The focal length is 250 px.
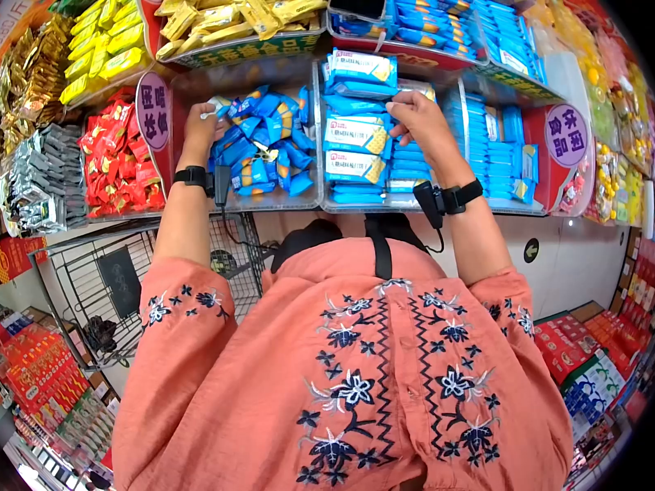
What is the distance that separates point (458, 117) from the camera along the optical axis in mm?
476

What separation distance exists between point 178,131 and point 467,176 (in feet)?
1.749

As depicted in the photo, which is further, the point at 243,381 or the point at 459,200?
the point at 459,200

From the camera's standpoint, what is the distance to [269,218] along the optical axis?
51.54 inches

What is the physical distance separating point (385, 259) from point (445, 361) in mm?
194

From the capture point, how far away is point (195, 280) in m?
0.265

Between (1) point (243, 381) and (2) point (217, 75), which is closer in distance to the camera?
(1) point (243, 381)

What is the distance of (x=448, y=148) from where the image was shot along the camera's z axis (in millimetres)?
289

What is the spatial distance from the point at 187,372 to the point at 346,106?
420 mm

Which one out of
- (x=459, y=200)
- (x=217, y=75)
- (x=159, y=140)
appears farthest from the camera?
(x=217, y=75)

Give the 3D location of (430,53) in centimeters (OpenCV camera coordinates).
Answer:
(20.6, -35.2, 34.1)

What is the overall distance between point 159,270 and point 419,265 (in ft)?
1.172

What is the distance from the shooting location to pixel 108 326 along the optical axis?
672 millimetres

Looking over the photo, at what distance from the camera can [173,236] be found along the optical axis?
0.300m

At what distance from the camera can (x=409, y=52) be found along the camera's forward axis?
1.104 ft

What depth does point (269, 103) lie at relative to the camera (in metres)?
0.475

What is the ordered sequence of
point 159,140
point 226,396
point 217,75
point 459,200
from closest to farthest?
point 226,396
point 459,200
point 159,140
point 217,75

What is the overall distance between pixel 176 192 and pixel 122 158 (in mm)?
195

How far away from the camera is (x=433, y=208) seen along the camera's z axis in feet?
1.152

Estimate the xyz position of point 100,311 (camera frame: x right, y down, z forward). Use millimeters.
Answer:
(-849, 259, 640)

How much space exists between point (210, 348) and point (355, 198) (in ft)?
1.200

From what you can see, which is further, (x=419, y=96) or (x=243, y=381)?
(x=419, y=96)

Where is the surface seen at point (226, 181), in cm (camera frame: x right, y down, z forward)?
(-17.0, -11.0, 39.5)
